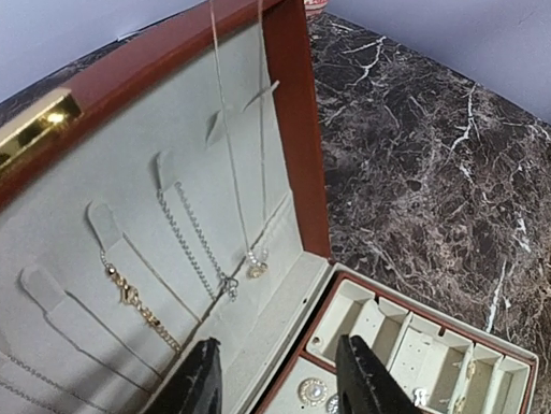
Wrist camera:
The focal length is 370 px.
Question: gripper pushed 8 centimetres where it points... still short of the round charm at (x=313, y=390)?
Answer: no

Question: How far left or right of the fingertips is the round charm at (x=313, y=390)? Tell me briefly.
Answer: About 2.0 centimetres right, I think.

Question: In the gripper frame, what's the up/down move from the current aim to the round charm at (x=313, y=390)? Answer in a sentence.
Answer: Nudge it 9.6 centimetres down.

